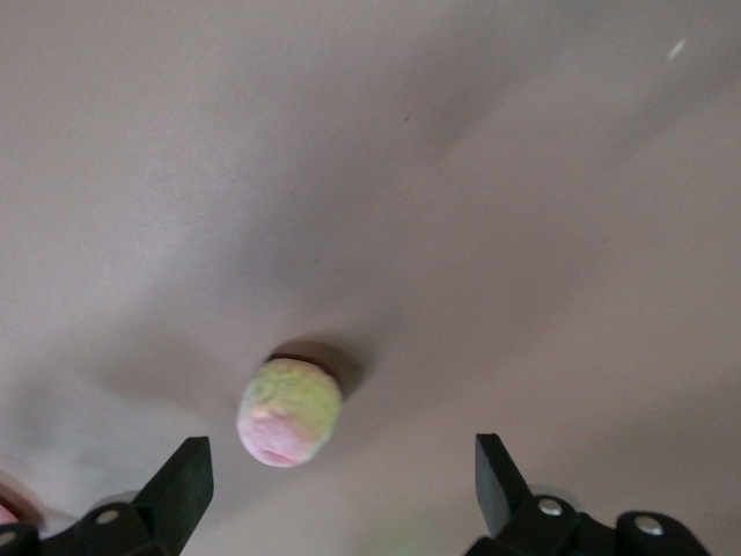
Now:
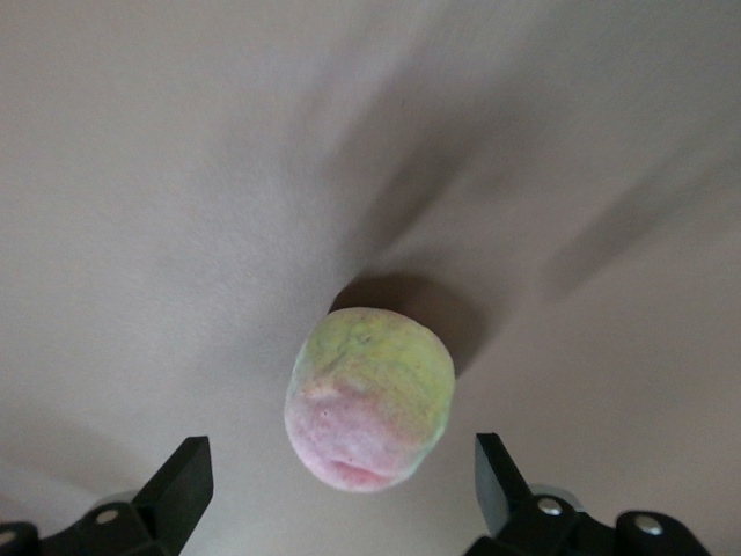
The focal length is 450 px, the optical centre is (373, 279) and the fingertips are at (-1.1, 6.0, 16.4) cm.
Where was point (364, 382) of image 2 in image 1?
[284, 410]
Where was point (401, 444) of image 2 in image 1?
[302, 444]
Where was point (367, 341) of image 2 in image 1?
[289, 385]
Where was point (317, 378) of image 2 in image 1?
[259, 406]
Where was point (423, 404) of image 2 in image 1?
[317, 422]
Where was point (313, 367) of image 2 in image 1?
[257, 399]
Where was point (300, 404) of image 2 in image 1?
[247, 419]
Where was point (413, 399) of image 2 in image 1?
[312, 419]
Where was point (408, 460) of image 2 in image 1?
[306, 452]
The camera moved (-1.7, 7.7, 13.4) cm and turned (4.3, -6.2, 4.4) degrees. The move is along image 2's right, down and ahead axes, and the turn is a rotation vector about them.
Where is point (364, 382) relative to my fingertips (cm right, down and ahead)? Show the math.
Match in image 1: (284, 410)
Lens distortion: small
Without the rotation = (284, 410) rotated by (-4.3, 6.2, -4.4) degrees = (344, 450)
Disparity in y = 450 − 382 = 68 px
Pixels from centre = 450 − 279 = 171 px
Depth = (focal length × move down − pixels from centre × move ahead) ÷ disparity = (450 × 7.7 − 171 × 13.4) ÷ 68 = (3465 − 2291.4) ÷ 68 = 1173.6 ÷ 68 = 17.3 cm
Right of the camera = (x − centre x) × depth ÷ focal length = (364 − 373) × 17.3 ÷ 450 = -0.3 cm
Down from the camera = (y − centre y) × depth ÷ focal length = (382 − 279) × 17.3 ÷ 450 = 4.0 cm
Offset = (right, down, depth) − fingertips = (-0.3, 4.0, 17.3) − (-1.1, 6.0, 16.4) = (0.8, -2.0, 0.9) cm
Is that point where the fingertips would close? no
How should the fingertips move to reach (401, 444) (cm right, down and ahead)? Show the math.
Match in image 1: (302, 444)
Lens distortion: small
Without the rotation = (302, 444) rotated by (-4.3, 6.2, -4.4) degrees = (364, 485)
Disparity in y = 485 − 444 = 41 px
Pixels from centre = 485 − 279 = 206 px
Depth = (focal length × move down − pixels from centre × move ahead) ÷ disparity = (450 × 7.7 − 206 × 13.4) ÷ 41 = (3465 − 2760.4) ÷ 41 = 704.6 ÷ 41 = 17.2 cm
Right of the camera = (x − centre x) × depth ÷ focal length = (401 − 373) × 17.2 ÷ 450 = 1.1 cm
Down from the camera = (y − centre y) × depth ÷ focal length = (444 − 279) × 17.2 ÷ 450 = 6.3 cm
Offset = (right, down, depth) − fingertips = (1.1, 6.3, 17.2) − (-1.1, 6.0, 16.4) = (2.2, 0.3, 0.8) cm
Is that point where the fingertips would close? maybe
